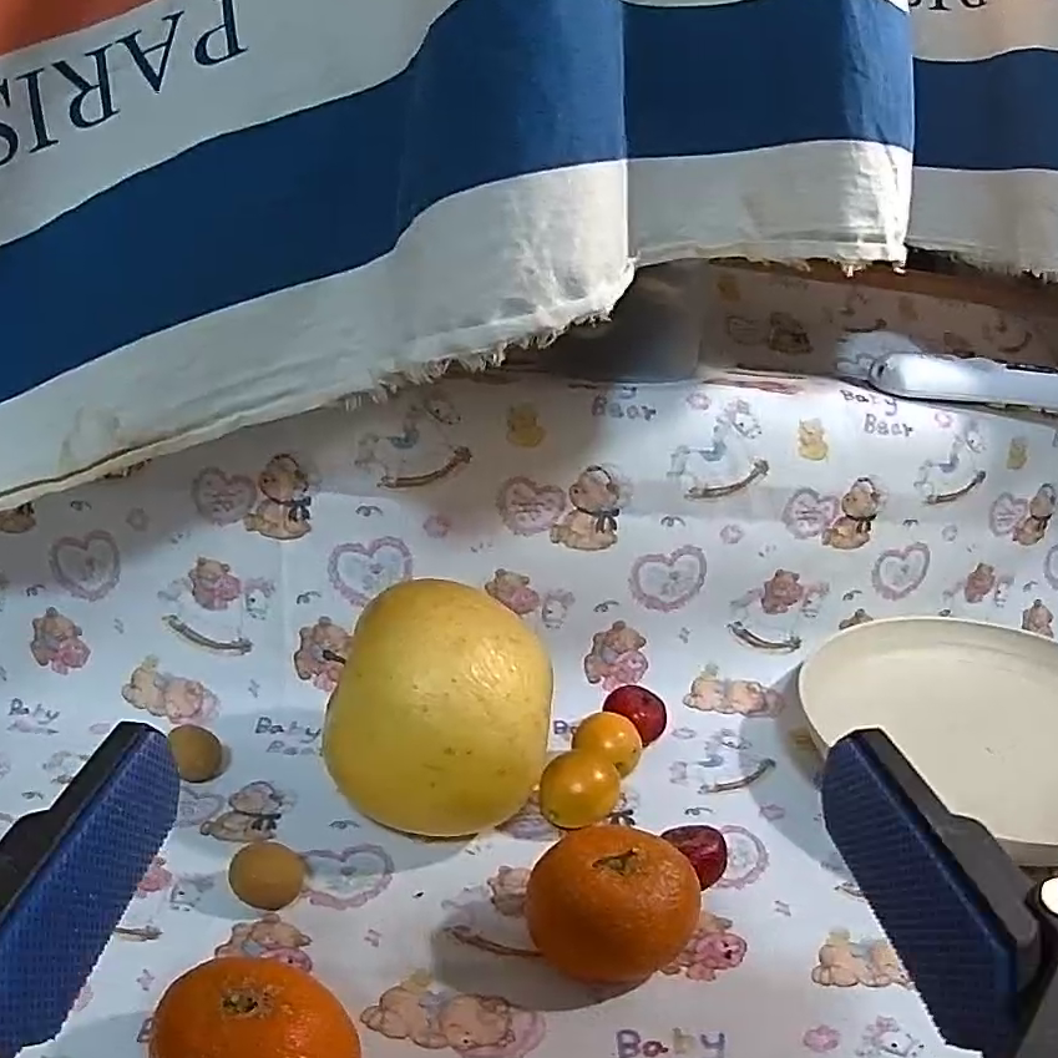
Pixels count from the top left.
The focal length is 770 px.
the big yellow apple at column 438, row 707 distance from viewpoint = 22.4 cm
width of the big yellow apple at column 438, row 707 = 7.0 cm
